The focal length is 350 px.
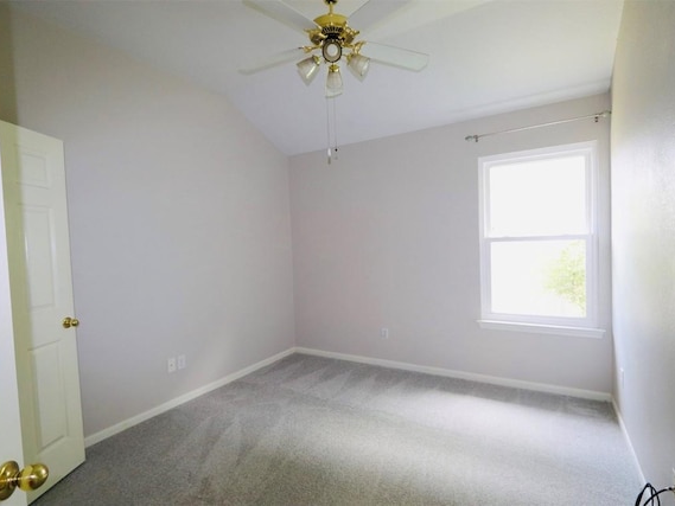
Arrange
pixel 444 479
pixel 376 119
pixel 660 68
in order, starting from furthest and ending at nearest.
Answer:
1. pixel 376 119
2. pixel 444 479
3. pixel 660 68

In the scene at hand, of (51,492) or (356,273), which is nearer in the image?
(51,492)

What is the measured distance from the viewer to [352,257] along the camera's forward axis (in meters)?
4.11

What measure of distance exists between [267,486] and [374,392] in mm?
1435

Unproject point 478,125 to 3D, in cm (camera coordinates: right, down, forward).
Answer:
(137, -124, 334)

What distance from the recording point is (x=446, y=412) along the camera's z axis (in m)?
2.82

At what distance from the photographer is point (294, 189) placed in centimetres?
447

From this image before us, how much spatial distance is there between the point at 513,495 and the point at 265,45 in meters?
3.35

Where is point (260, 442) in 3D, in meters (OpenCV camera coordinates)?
(-0.55, 1.35, 2.47)

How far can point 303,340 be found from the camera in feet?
14.8

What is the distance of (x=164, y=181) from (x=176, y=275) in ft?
2.73

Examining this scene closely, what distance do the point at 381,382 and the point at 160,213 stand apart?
2.61 meters

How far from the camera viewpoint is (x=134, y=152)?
2809 mm

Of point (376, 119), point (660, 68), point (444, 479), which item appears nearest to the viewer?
point (660, 68)

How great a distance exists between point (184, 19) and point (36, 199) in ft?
4.96

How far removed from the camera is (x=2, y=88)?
2066 millimetres

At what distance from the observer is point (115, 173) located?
2682 mm

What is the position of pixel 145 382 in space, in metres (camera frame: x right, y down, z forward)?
(-1.59, 1.07, 2.88)

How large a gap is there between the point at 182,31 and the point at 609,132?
339 cm

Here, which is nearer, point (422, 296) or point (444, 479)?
point (444, 479)

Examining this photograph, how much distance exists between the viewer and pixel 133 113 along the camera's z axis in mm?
2807

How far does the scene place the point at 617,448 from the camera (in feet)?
7.39

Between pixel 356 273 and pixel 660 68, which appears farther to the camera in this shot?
pixel 356 273
